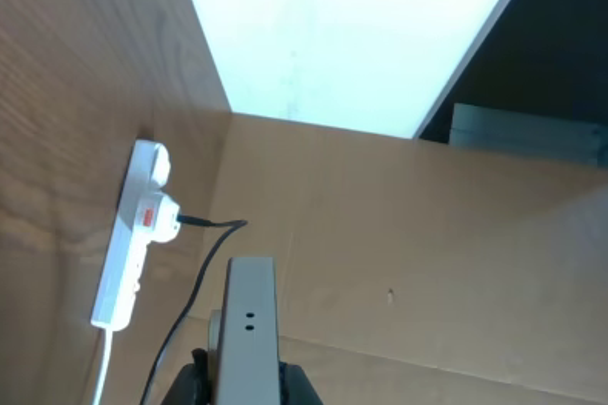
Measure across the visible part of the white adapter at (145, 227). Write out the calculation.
Physical size ≈ 20.7 cm
Edges: (121, 328), (165, 148)
Size in the image = √((165 - 121)² + (328 - 148)²) = 185 px
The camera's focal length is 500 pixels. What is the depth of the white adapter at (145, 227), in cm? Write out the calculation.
Depth = focal length × physical size / size in the image = 500 × 20.7 / 185 = 55.9 cm
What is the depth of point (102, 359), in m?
0.558
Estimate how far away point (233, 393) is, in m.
0.076
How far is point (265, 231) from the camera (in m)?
0.951
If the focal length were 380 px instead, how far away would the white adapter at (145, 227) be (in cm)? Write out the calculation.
Depth = focal length × physical size / size in the image = 380 × 20.7 / 185 = 42.5 cm
